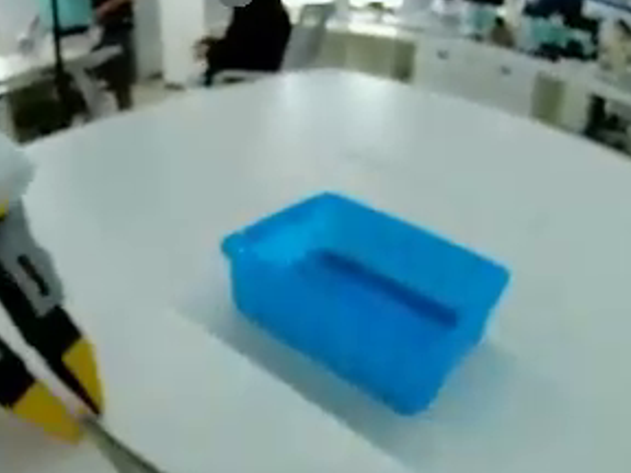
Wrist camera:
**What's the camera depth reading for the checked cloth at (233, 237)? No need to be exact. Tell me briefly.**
I can't see the checked cloth here.

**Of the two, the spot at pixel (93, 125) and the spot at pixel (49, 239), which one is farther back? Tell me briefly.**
the spot at pixel (93, 125)

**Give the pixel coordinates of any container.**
(364, 285)

